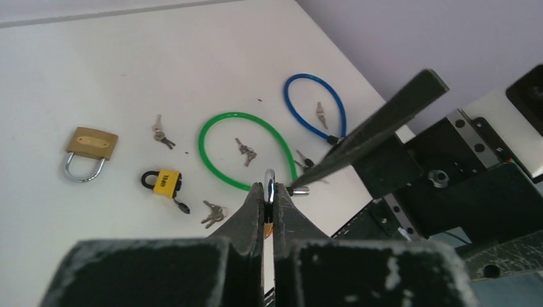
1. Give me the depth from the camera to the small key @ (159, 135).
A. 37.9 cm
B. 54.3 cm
B
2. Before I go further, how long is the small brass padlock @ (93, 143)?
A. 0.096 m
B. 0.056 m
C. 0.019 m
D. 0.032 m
A
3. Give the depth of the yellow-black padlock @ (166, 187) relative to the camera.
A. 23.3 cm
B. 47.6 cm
B
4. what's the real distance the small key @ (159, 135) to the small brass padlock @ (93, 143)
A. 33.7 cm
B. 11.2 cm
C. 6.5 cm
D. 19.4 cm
B
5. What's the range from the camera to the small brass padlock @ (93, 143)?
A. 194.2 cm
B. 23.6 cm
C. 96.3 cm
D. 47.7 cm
D
